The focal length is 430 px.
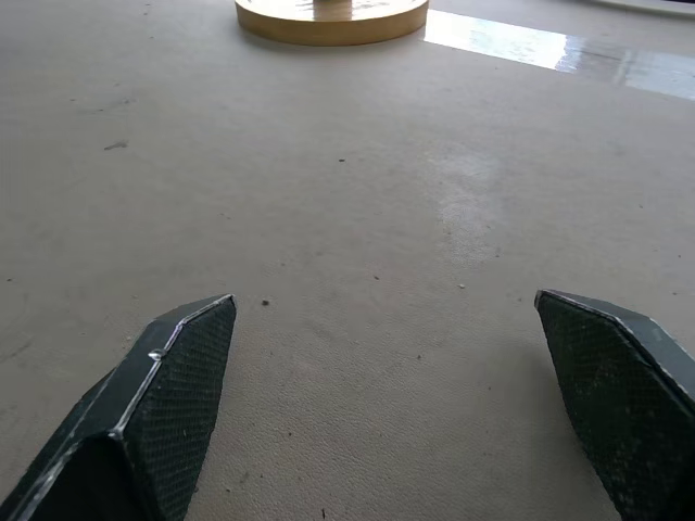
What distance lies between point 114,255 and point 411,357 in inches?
3.66

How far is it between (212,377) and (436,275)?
6.8 cm

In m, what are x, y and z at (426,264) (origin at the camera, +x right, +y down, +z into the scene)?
(0.025, 0.001, 0.127)

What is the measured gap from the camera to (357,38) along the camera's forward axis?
0.254 metres

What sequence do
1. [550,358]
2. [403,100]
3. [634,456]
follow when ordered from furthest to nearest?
[403,100], [550,358], [634,456]

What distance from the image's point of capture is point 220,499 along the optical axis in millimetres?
82

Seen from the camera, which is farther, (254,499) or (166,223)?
(166,223)

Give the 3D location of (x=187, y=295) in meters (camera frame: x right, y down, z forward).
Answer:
(-0.043, 0.010, 0.118)

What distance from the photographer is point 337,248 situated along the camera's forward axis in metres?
0.132

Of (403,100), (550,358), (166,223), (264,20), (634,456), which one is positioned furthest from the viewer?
(264,20)

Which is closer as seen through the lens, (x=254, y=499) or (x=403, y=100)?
(x=254, y=499)

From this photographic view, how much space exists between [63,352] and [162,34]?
0.822ft

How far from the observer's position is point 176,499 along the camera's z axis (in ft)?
0.222

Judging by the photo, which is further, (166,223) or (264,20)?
(264,20)

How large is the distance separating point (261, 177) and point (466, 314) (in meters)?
0.090

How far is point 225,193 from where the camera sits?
15.2 cm

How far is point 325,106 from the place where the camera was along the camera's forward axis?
201 millimetres

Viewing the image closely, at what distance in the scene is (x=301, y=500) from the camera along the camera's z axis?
0.082m

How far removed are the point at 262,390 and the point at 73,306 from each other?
2.33 inches

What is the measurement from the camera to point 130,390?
0.062 meters

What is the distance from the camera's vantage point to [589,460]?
0.085 meters

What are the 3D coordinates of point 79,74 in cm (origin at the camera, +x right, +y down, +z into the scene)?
(-14.3, -10.1, 22.9)

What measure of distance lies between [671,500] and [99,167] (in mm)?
188
